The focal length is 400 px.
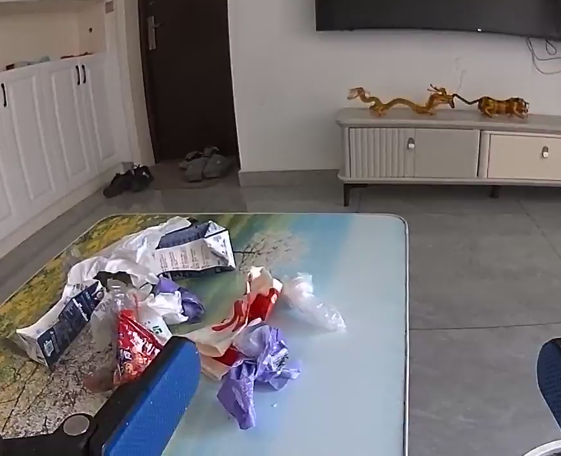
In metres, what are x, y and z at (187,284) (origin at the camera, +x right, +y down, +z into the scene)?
(-0.122, 0.071, 0.498)

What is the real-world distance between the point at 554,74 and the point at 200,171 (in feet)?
6.902

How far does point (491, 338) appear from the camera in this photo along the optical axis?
2.972 ft

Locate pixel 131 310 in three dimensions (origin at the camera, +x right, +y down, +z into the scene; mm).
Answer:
(-146, 77, 358)

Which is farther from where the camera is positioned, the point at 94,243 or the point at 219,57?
the point at 219,57

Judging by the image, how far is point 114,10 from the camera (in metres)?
2.441

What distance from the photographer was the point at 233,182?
233.5cm

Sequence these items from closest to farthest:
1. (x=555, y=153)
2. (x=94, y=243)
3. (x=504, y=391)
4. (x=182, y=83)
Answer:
(x=94, y=243)
(x=504, y=391)
(x=555, y=153)
(x=182, y=83)

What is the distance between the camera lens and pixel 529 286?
42.20 inches

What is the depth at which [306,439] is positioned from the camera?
0.272 meters

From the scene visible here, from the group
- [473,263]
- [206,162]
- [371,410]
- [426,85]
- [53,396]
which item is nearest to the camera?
[371,410]

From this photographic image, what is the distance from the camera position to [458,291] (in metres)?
1.117

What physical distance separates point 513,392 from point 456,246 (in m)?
0.722

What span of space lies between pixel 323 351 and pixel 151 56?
116.30 inches

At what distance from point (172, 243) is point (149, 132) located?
273.5cm

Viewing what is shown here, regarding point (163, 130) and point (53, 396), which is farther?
point (163, 130)

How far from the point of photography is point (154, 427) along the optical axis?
8.8 centimetres

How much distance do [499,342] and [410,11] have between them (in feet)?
4.868

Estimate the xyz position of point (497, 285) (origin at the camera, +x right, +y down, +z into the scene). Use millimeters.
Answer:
(681, 187, 1115)

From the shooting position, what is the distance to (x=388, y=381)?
12.25 inches

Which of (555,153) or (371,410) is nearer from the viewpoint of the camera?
(371,410)

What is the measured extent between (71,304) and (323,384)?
310 mm

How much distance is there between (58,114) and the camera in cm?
215.8
